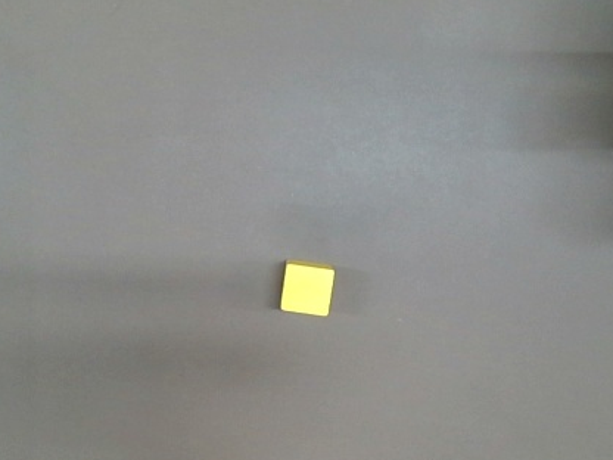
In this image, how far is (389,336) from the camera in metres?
0.636

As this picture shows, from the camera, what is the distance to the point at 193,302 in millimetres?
631

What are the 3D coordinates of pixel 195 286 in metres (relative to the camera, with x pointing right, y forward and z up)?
(-0.124, 0.630, -0.064)

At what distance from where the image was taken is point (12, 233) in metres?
0.623

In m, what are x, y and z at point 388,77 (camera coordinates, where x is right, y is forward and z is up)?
(0.086, 0.619, 0.161)

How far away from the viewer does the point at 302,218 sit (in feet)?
2.057

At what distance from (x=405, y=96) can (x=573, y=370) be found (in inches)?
14.23

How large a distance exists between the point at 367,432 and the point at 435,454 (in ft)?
0.275

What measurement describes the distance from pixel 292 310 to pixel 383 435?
0.193 meters

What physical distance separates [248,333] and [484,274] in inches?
10.64

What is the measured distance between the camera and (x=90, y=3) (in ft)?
2.000

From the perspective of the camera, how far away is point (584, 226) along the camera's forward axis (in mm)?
631

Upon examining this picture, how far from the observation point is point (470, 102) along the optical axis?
24.45 inches

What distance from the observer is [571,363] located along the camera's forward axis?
64.0 centimetres

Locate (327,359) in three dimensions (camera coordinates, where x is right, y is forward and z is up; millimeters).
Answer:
(24, 637, -146)

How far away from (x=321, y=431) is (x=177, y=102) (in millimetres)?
400

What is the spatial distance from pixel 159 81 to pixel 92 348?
0.999ft

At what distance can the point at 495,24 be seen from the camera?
0.616 m
